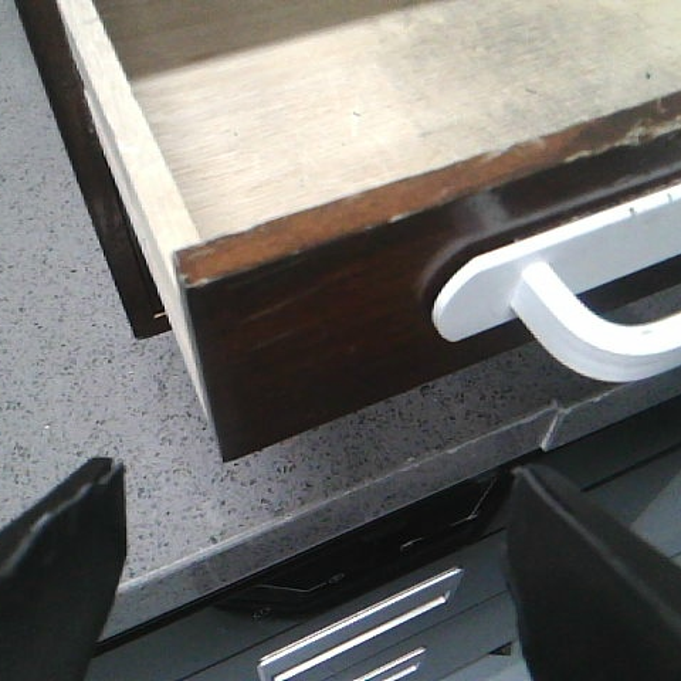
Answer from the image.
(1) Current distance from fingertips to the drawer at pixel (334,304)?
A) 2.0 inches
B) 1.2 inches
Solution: A) 2.0 inches
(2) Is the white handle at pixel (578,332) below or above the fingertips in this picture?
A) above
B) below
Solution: A) above
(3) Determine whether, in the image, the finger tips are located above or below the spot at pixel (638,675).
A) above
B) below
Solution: A) above
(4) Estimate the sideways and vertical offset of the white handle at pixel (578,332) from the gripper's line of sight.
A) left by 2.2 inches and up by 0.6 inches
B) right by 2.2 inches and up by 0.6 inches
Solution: B) right by 2.2 inches and up by 0.6 inches
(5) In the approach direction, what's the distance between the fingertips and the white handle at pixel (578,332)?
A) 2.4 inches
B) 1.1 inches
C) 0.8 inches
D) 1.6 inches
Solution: D) 1.6 inches
